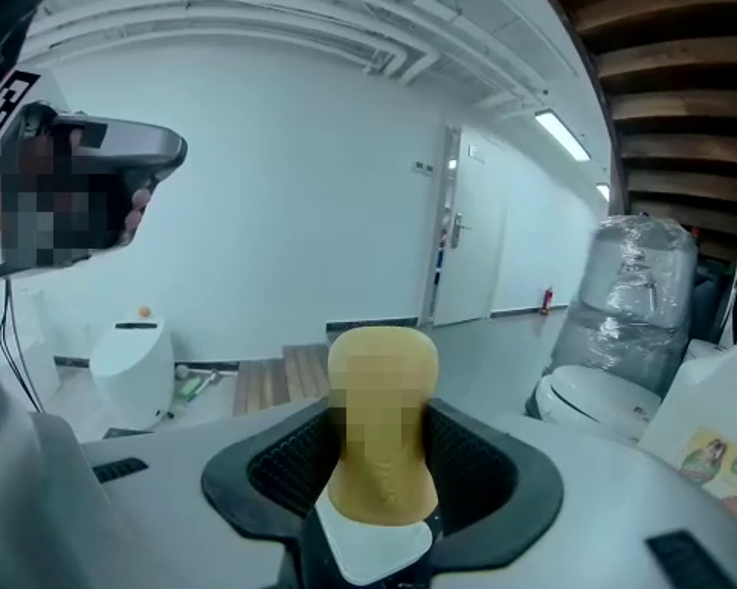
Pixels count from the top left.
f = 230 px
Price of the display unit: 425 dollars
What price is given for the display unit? The display unit is priced at 425 dollars.
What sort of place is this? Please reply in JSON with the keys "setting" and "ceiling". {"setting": "indoor room with pale walls", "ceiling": "white with exposed pipes"}
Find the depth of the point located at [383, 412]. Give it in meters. 0.10
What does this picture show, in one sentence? It shows a gripper holding a yellowish object in a pale-walled room with a toilet, a door and plastic-wrapped items in the background.
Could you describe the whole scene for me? A dark gripper holds a yellowish, rounded object with a narrower middle in front of the camera. Behind it is a room with pale walls, a white toilet, small wooden steps and a door standing ajar. On the right, large items wrapped in clear plastic stand beneath the underside of a wooden staircase.
